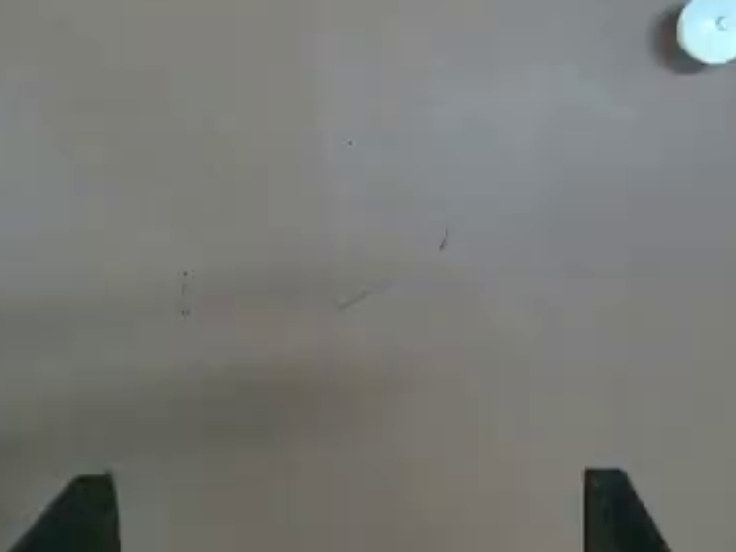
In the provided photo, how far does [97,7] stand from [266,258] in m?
0.226

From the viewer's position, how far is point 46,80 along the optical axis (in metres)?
0.586

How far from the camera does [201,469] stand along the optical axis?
2.022 ft

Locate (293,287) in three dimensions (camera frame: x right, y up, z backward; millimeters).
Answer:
(-55, -7, -598)

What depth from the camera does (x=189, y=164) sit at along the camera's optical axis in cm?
59.0

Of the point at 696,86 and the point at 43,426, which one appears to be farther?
the point at 43,426

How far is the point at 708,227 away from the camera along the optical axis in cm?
58.1

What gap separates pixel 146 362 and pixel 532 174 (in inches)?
12.65

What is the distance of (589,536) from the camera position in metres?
0.139

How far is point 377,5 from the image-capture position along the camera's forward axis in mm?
571

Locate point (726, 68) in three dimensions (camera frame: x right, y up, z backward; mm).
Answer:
(268, 155, -567)

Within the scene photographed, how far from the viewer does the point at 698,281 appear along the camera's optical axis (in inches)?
23.08

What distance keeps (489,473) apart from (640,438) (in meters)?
0.117

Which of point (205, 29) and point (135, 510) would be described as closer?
point (205, 29)

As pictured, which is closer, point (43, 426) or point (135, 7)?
point (135, 7)

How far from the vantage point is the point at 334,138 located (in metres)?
0.584

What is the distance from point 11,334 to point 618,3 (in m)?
0.517

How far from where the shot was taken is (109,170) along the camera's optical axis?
592mm

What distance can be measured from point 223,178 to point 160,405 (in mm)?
177

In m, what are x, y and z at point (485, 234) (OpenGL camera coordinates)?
(0.088, 0.032, -0.588)

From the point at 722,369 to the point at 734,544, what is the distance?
0.135m
